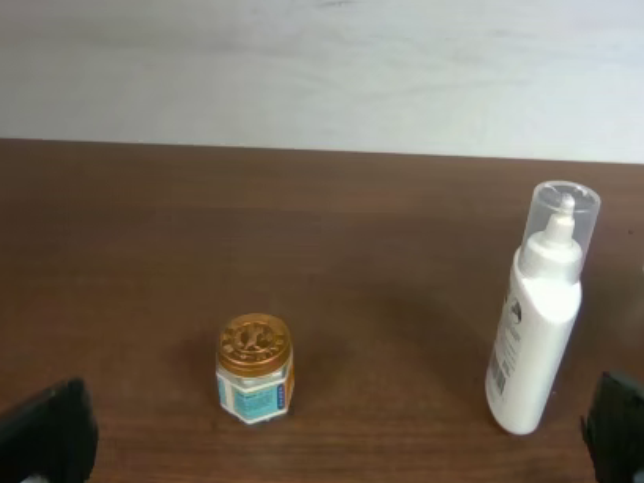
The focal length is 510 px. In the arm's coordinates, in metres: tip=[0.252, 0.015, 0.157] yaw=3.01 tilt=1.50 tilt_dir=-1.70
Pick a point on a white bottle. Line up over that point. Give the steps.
White bottle: pixel (542, 299)
Where the gripper would land: below the image
Offset right in the image ≈ 0.094 m
Offset up in the image ≈ 0.123 m
Image right, in the arm's axes = (cos(yaw), sin(yaw)) = (cos(3.01), sin(3.01)) = (-0.991, 0.131)
Image up, in the arm's axes = (-sin(yaw), cos(yaw)) = (-0.131, -0.991)
Move = offset right × image right + offset up × image up = 0.094 × (-0.991, 0.131) + 0.123 × (-0.131, -0.991) = (-0.109, -0.110) m
Goal = tip + move = (0.252, 0.015) + (-0.109, -0.110) = (0.143, -0.095) m
Length of the move = √((-0.109)² + (-0.110)²) = 0.155 m
Lined up already (within 0.02 m)? 0.155 ≥ 0.02, so no
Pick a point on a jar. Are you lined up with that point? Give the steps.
Jar: pixel (255, 375)
Where the gripper would land: below the image
Offset right in the image ≈ -0.044 m
Offset up in the image ≈ 0.124 m
Image right, in the arm's axes = (cos(yaw), sin(yaw)) = (cos(3.01), sin(3.01)) = (-0.991, 0.131)
Image up, in the arm's axes = (-sin(yaw), cos(yaw)) = (-0.131, -0.991)
Move = offset right × image right + offset up × image up = -0.044 × (-0.991, 0.131) + 0.124 × (-0.131, -0.991) = (0.027, -0.129) m
Goal = tip + move = (0.252, 0.015) + (0.027, -0.129) = (0.279, -0.114) m
Length of the move = √(0.027² + (-0.129)²) = 0.132 m
Lined up (within 0.02 m)? 0.132 ≥ 0.02, so no
